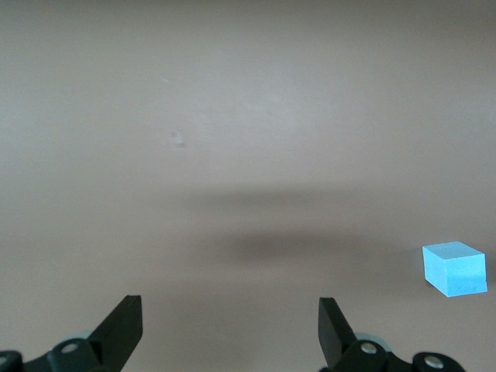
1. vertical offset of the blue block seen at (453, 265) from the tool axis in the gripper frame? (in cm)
The gripper's vertical error to the blue block seen at (453, 265), expressed in its own frame, is 7.5 cm down.
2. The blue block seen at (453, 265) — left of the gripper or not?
No.
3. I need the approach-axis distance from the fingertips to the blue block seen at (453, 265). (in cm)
For the fingertips to be even with the blue block seen at (453, 265), the arm must advance 27.4 cm.
